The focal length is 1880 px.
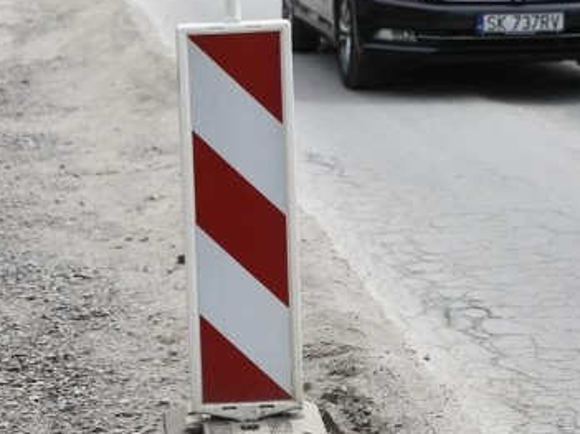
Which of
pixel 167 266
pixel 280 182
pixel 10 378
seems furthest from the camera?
pixel 167 266

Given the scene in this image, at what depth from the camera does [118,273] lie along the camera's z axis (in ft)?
23.5

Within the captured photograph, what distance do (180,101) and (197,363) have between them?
68 centimetres

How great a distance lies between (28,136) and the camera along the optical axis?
10.6 metres

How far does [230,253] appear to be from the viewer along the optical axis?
4.74m

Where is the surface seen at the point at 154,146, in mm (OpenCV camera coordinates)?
(-710, -372, 9837)

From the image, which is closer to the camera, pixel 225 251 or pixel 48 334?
pixel 225 251

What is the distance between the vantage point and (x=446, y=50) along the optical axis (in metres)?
11.6

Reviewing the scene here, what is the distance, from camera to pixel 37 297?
681cm

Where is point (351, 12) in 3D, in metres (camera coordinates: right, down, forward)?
(0.39, -1.32, 12.10)

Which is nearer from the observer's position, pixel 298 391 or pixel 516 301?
pixel 298 391

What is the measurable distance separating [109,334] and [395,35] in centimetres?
579

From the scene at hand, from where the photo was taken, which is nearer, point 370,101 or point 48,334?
point 48,334

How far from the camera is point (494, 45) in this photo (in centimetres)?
1163

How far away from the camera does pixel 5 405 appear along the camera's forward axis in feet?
18.3

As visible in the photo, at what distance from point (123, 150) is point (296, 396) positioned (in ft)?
16.6

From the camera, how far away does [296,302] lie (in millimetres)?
4838

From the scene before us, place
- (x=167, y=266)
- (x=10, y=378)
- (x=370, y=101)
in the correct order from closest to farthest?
1. (x=10, y=378)
2. (x=167, y=266)
3. (x=370, y=101)

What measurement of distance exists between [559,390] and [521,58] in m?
6.34

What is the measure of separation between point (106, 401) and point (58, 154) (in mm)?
4493

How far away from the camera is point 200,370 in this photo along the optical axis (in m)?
4.83

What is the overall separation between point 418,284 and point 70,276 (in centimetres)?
132

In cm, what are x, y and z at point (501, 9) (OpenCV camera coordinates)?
(129, -128, 1158)
